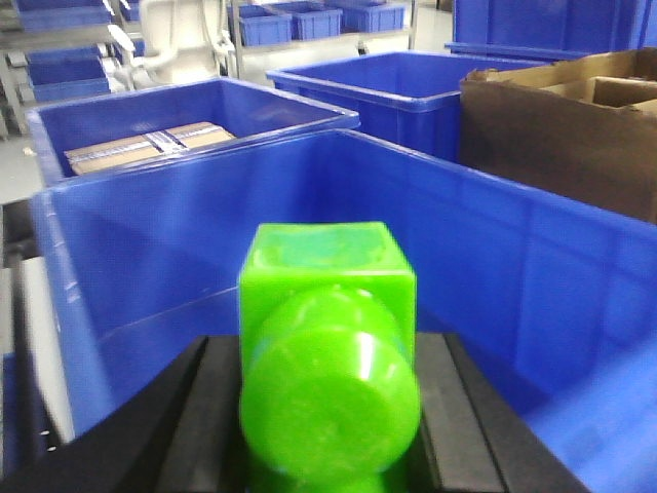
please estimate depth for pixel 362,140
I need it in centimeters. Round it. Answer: 56
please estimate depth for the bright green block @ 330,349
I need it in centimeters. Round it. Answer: 8
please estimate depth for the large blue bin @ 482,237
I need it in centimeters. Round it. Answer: 43
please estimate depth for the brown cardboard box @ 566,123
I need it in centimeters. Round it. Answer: 54
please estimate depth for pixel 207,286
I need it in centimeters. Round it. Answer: 58
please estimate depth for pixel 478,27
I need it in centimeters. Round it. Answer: 106
